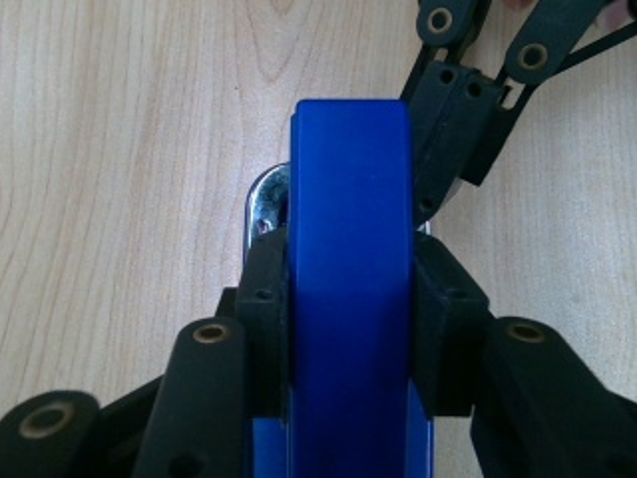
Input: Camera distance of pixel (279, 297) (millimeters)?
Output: 67 millimeters
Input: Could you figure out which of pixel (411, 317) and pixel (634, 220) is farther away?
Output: Pixel (634, 220)
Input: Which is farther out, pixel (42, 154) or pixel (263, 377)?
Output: Pixel (42, 154)
